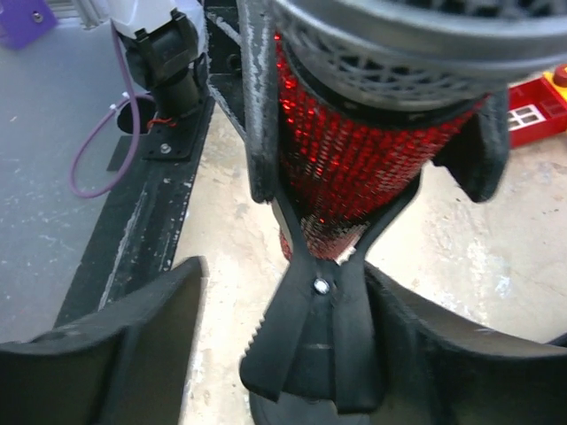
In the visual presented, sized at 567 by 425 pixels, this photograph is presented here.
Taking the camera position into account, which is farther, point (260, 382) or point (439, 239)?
point (439, 239)

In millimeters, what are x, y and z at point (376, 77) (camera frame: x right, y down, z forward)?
(13, -19, 54)

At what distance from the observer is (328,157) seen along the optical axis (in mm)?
79

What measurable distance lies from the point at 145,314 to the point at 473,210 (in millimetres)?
413

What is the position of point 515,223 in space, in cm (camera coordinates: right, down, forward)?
(24.4, 1.2, 40.6)

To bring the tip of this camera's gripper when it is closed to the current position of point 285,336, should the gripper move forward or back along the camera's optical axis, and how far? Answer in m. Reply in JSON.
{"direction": "back", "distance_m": 0.058}

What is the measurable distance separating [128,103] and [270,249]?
34.8 cm

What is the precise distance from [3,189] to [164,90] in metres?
0.266

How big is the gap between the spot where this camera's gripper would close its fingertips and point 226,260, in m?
0.286

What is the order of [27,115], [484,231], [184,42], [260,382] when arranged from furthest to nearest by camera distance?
[27,115]
[184,42]
[484,231]
[260,382]

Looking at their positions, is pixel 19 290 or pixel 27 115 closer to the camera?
pixel 19 290

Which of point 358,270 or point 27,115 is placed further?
point 27,115

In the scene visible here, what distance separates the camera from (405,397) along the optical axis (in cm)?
8.4

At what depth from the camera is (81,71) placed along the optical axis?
2.175 feet

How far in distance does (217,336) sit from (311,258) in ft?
1.024

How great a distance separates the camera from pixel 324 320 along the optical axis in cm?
9.3

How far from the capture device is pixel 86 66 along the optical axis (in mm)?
668

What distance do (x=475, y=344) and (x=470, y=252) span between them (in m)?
0.363

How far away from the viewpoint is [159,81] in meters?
0.483

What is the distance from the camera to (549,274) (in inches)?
14.66

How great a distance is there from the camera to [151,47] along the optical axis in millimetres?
439

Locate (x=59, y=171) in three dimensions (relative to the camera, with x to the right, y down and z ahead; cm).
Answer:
(-31.4, -5.8, 53.0)

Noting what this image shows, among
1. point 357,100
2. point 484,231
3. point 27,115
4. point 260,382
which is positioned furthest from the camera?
point 27,115

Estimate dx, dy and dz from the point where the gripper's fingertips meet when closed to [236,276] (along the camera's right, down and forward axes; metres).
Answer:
(-0.046, 0.041, 0.267)

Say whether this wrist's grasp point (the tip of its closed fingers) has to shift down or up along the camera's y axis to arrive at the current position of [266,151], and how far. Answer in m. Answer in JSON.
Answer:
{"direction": "up", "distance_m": 0.040}

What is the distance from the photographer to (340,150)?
7.5cm

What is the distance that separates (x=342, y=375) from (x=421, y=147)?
5.2 cm
